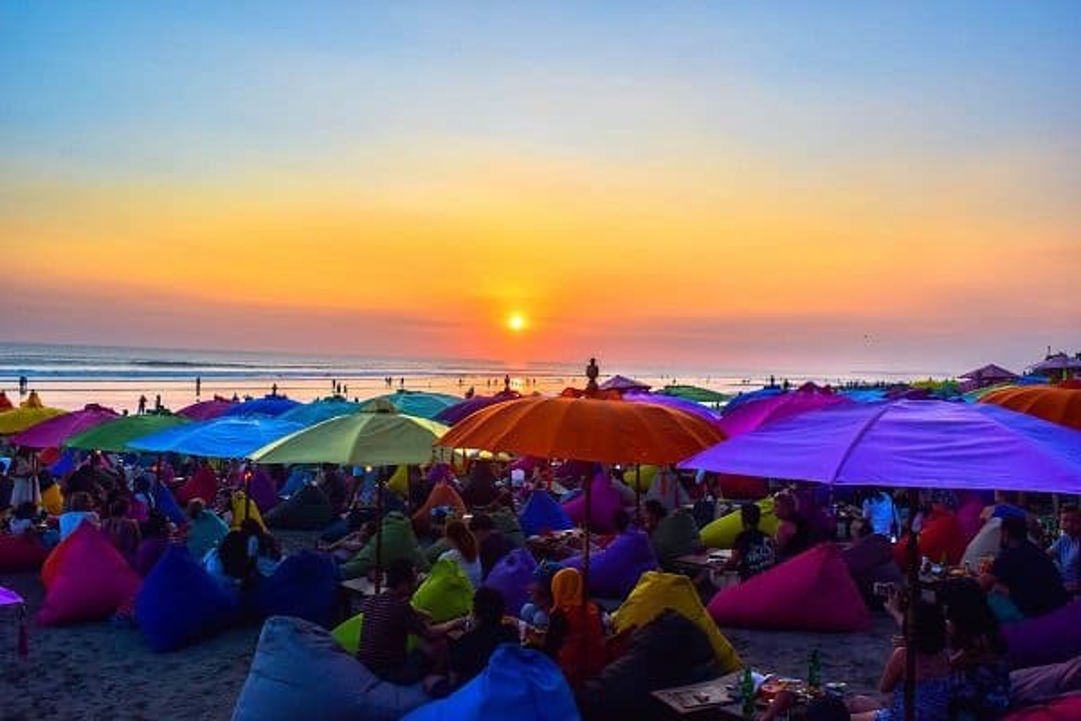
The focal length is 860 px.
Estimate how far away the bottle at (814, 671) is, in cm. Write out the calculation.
Edges: (815, 648), (814, 688)
Actual span ≈ 25.8 cm
Apparent span = √((815 - 814)² + (688 - 648)²) = 40 px
Distance from the camera = focal length × actual span / apparent span = 860 × 25.8 / 40 = 554.7 cm
